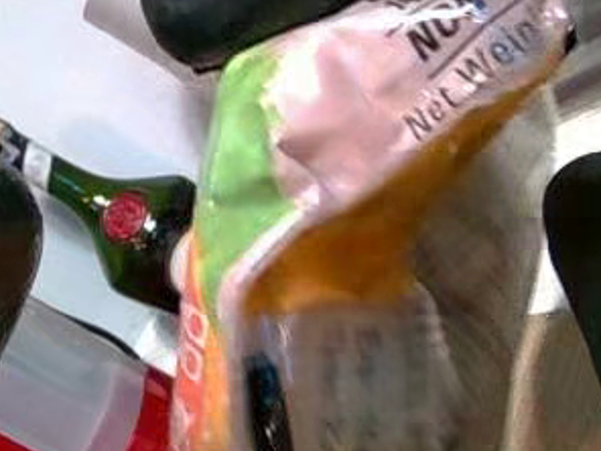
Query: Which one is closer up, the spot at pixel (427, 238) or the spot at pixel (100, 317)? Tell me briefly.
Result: That would be the spot at pixel (427, 238).
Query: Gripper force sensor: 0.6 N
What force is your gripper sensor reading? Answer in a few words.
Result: 0.6 N
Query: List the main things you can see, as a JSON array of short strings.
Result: ["crinkly plastic packet", "green glass bottle", "clear and red object", "black gripper parts"]
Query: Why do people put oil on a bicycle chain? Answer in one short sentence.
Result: Oil reduces friction and helps prevent rust.
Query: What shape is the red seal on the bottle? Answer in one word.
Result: Round
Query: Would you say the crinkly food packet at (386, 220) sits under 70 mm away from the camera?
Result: Nope.
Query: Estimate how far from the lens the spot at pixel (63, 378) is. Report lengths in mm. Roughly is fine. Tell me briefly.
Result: I'd estimate 473 mm.
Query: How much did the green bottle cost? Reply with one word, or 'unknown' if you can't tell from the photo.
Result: Unknown
